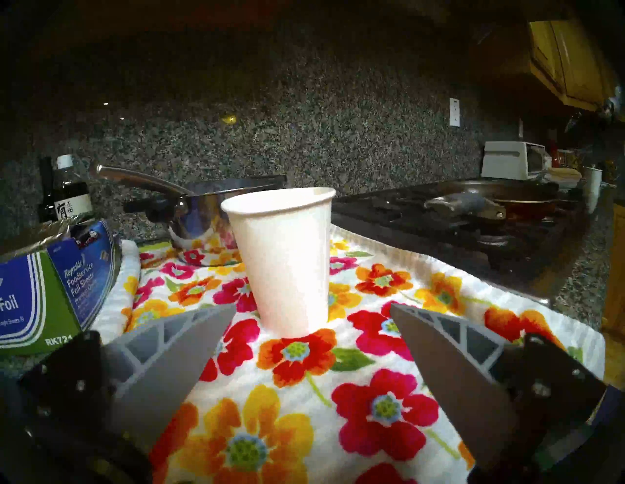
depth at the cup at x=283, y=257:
15 cm.
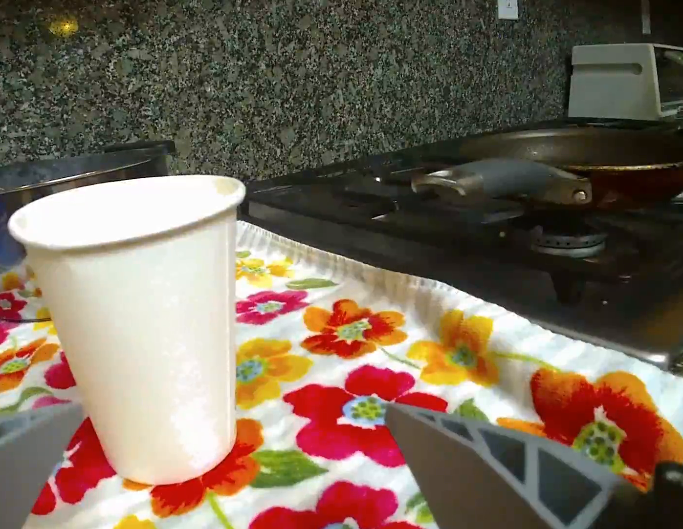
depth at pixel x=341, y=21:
74 cm.
